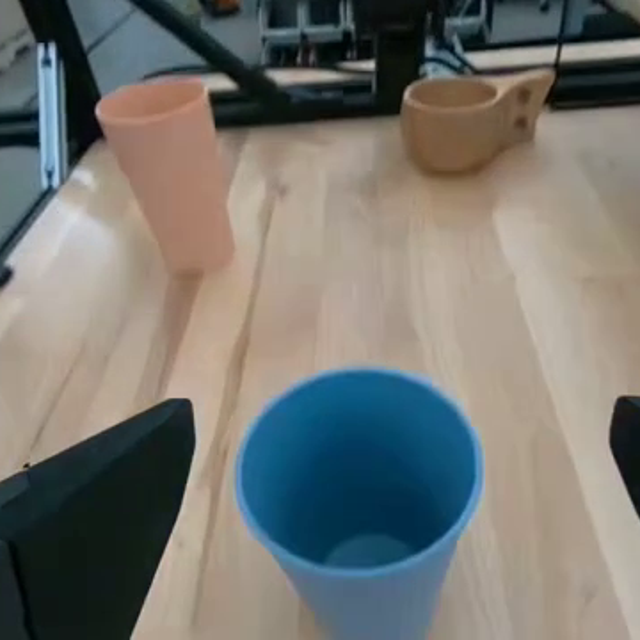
If someone said the camera shows the tan mug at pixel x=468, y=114 on the gripper's right, would you disagree or agree?
A) agree
B) disagree
Answer: A) agree
Which sideways nudge to the shared teal tumbler is the risky one with the tan mug nearby, left or right from the camera's view?
A) left
B) right
Answer: B) right
To focus on the shared teal tumbler instead of the tan mug, should a photographer set the lens farther or nearer?
A) nearer
B) farther
Answer: A) nearer
In standard image coordinates, where y grows downward, which of the shared teal tumbler or the tan mug has the larger y value?
A) the tan mug
B) the shared teal tumbler
Answer: B) the shared teal tumbler
